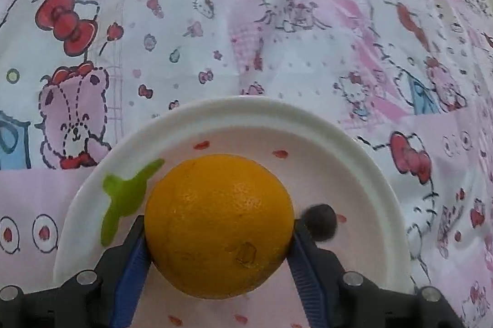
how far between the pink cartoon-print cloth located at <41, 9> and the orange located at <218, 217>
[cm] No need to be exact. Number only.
17

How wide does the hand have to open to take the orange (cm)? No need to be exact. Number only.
5

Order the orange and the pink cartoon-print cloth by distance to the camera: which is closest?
orange

